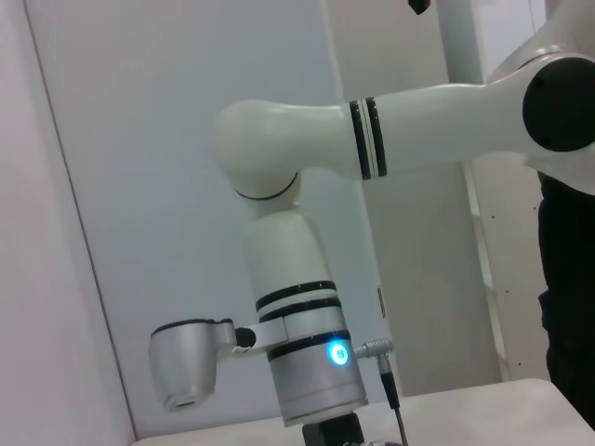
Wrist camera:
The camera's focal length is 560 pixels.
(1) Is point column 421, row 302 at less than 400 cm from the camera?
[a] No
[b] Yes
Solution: [b]
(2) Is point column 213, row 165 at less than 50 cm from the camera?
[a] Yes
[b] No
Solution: [b]
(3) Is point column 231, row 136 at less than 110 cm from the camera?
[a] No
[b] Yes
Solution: [b]
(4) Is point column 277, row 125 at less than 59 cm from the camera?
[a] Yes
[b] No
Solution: [a]
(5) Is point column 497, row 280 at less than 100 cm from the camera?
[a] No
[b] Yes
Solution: [a]
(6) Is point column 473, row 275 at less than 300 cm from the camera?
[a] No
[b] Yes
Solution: [b]
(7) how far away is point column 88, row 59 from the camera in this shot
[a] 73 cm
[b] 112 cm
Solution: [a]
